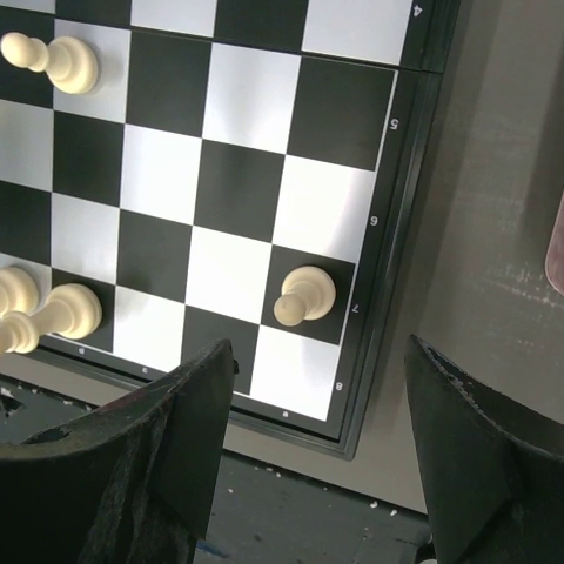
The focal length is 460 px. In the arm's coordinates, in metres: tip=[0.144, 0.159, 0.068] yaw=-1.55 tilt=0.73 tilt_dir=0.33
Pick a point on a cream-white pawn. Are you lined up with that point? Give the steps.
Cream-white pawn: at (66, 59)
Going straight down, the gripper lands at: (345, 318)
Error right in the picture ≈ -0.106 m
Error up in the picture ≈ 0.099 m
Picture right, in the arm's axes = (cos(yaw), sin(yaw)) = (cos(-1.55), sin(-1.55)) = (0.021, -1.000)
Picture up, in the arm's axes = (-sin(yaw), cos(yaw)) = (1.000, 0.021)
Move = error right × picture right + error up × picture up = -0.106 × (0.021, -1.000) + 0.099 × (1.000, 0.021) = (0.097, 0.108) m
Goal = tip + move = (0.144, 0.159) + (0.097, 0.108) = (0.241, 0.267) m
Distance to move = √(0.097² + 0.108²) = 0.145 m
Lined up (within 0.02 m)? 0.145 ≥ 0.02, so no
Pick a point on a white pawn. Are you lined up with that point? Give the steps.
White pawn: at (6, 290)
Going straight down, the gripper lands at: (345, 318)
Error right in the picture ≈ -0.155 m
Error up in the picture ≈ 0.005 m
Picture right, in the arm's axes = (cos(yaw), sin(yaw)) = (cos(-1.55), sin(-1.55)) = (0.021, -1.000)
Picture up, in the arm's axes = (-sin(yaw), cos(yaw)) = (1.000, 0.021)
Move = error right × picture right + error up × picture up = -0.155 × (0.021, -1.000) + 0.005 × (1.000, 0.021) = (0.002, 0.155) m
Goal = tip + move = (0.144, 0.159) + (0.002, 0.155) = (0.146, 0.314) m
Distance to move = √(0.002² + 0.155²) = 0.155 m
Lined up (within 0.02 m)? 0.155 ≥ 0.02, so no
